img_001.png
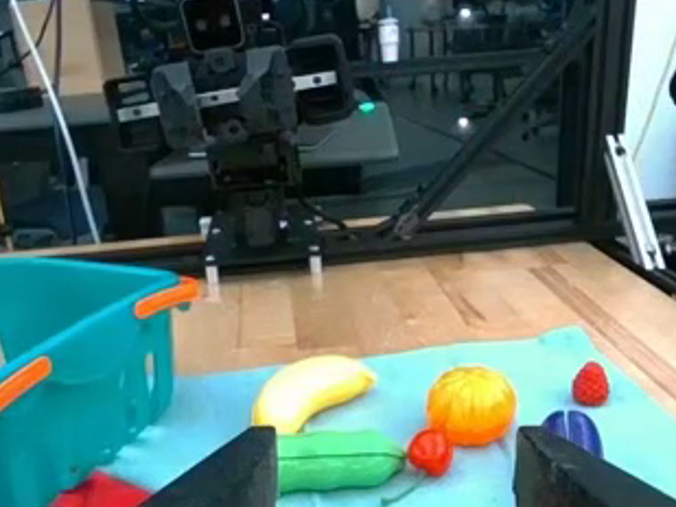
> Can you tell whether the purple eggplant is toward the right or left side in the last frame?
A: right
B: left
A: right
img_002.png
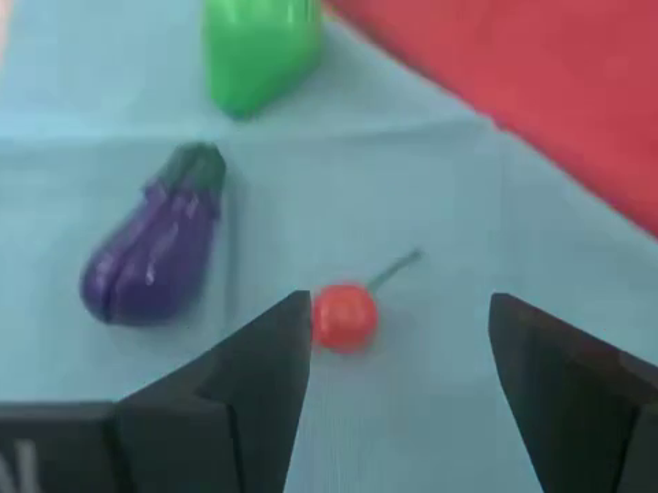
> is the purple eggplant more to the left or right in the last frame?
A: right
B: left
B: left
